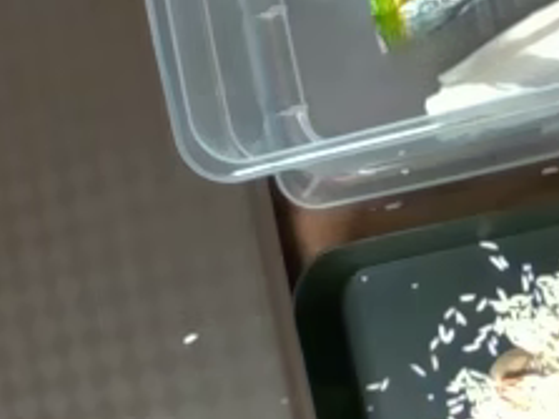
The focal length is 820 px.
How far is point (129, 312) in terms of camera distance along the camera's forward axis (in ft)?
1.241

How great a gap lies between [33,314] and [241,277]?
11.2 cm

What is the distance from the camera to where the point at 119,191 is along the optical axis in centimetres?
38.3

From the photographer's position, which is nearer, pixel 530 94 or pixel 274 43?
pixel 530 94

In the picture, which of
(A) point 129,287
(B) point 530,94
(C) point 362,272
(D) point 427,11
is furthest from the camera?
(A) point 129,287

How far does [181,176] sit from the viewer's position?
37.2 centimetres

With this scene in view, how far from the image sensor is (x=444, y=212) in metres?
0.339

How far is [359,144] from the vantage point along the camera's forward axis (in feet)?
0.869

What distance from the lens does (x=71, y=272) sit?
38.9 cm

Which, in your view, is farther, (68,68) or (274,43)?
(68,68)

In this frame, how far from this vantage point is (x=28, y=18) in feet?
1.324

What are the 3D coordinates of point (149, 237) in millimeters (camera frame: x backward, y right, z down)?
(-376, -61, 13)

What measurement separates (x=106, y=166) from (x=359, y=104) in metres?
0.125

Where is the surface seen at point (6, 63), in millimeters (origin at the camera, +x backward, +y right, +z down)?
(-407, -138, -74)

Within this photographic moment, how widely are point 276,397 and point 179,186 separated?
0.104 m

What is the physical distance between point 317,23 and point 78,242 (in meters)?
0.152

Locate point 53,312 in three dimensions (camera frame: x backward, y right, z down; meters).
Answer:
(-0.391, -0.110, 0.050)

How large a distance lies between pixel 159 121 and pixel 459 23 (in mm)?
141

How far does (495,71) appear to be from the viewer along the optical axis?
1.013 ft

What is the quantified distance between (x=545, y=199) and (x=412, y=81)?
0.234 ft

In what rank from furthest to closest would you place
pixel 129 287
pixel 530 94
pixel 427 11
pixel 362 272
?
pixel 129 287 → pixel 362 272 → pixel 427 11 → pixel 530 94

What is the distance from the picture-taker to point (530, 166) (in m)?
0.328

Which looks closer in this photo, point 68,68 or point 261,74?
point 261,74
